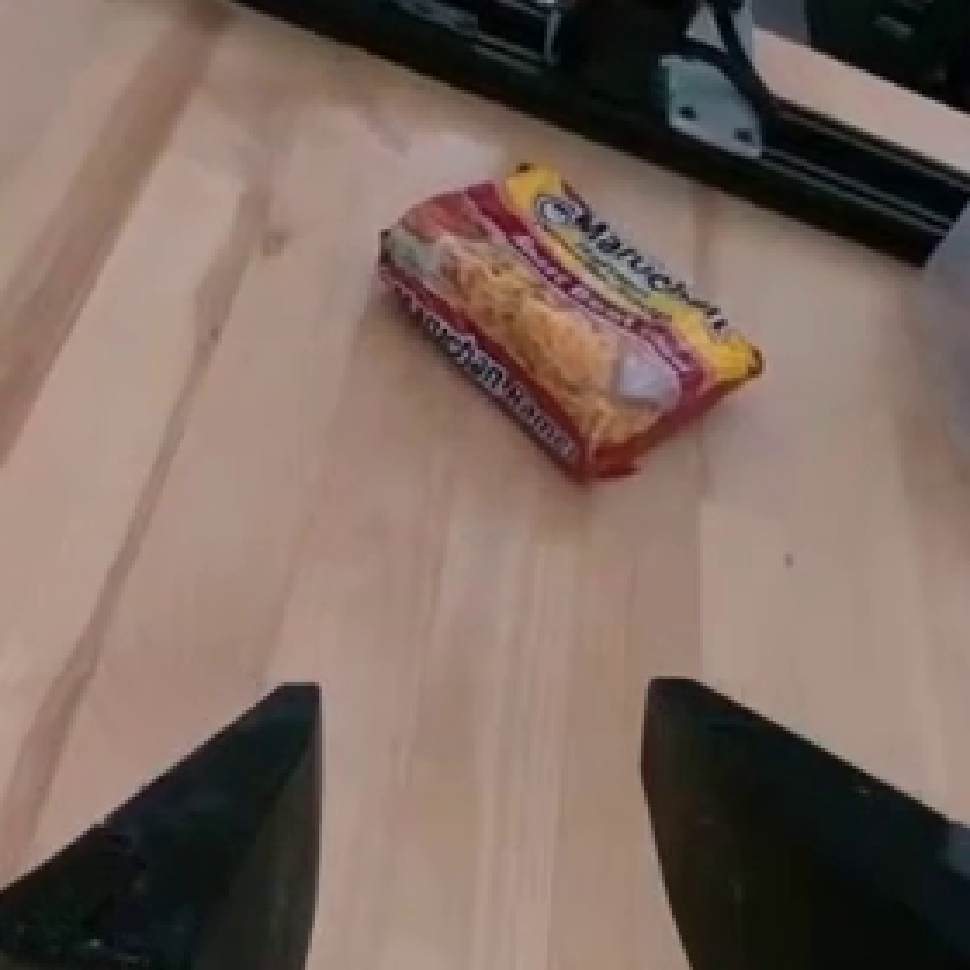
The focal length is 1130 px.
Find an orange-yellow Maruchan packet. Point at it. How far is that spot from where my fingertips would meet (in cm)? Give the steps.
Where the fingertips would meet: at (481, 724), depth ≈ 10.9 cm
Orange-yellow Maruchan packet: at (569, 323), depth ≈ 39.2 cm
Forward = object depth − fingertip depth = 39.2 − 10.9 = 28.3 cm
Right of the fingertips ≈ 5.8 cm
Down from the fingertips ≈ -9.1 cm
Distance = √(forward² + right² + down²) = √(28.3² + 5.8² + (-9.1)²) = 30.3 cm
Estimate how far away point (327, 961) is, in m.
0.281
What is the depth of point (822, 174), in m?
0.546
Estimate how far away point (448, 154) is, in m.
0.494
